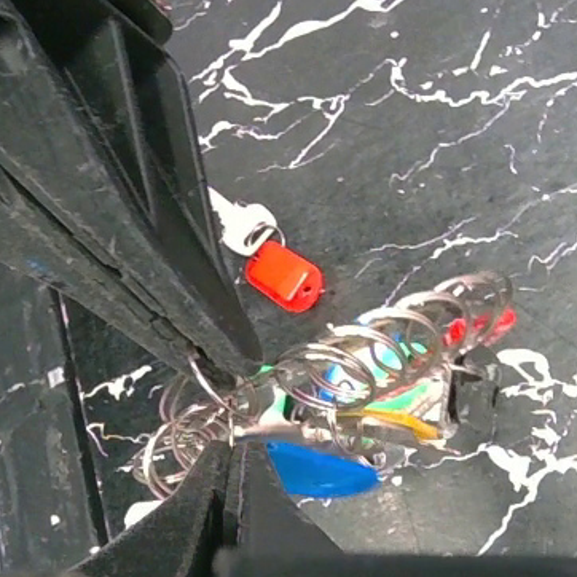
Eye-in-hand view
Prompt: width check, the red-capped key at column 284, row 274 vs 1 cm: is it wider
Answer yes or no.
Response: Yes.

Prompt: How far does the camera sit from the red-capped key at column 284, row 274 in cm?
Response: The depth is 30.6 cm.

